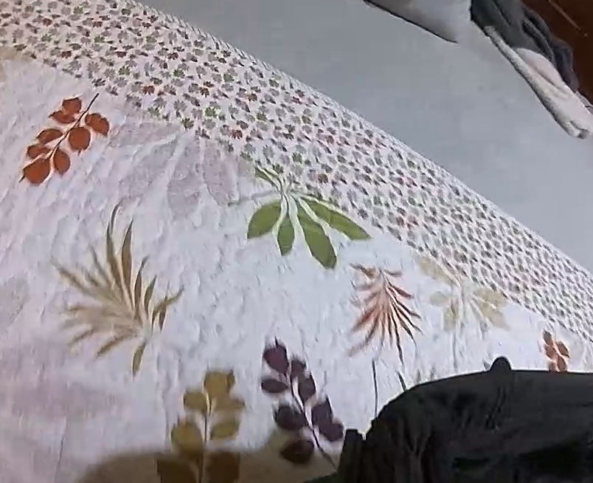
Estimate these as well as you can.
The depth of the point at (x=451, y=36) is 89.5 centimeters.
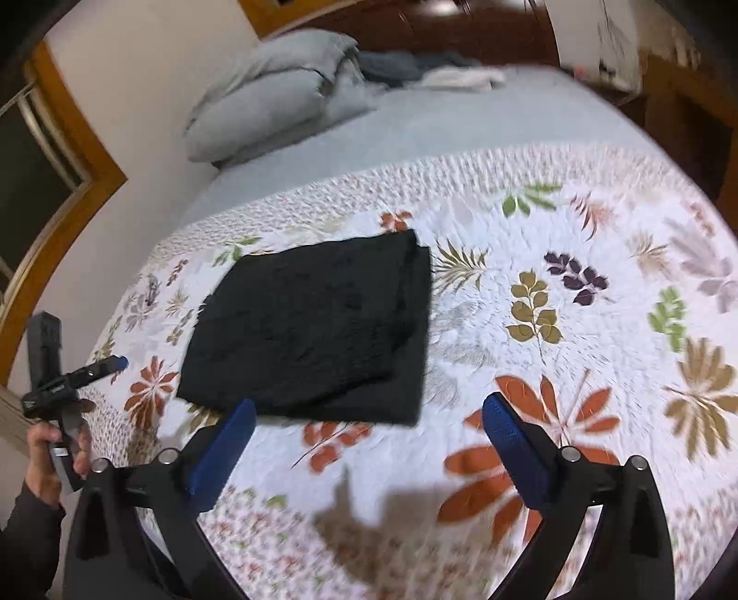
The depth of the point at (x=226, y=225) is 68.5 centimeters.
